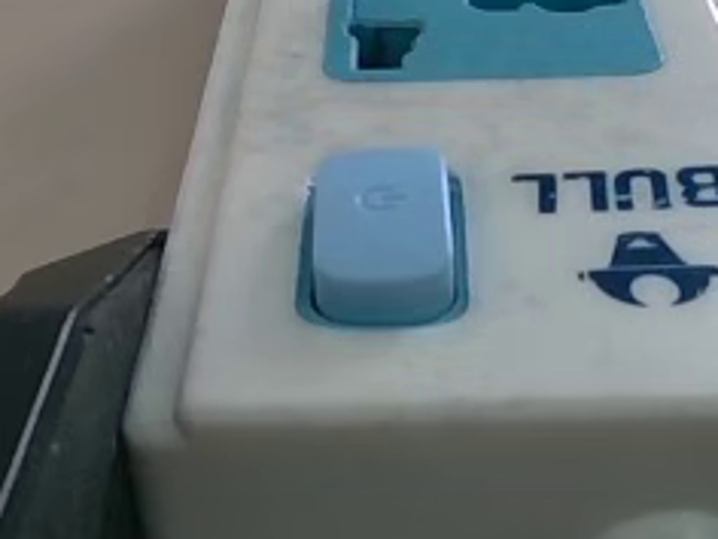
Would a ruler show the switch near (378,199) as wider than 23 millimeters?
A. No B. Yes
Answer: A
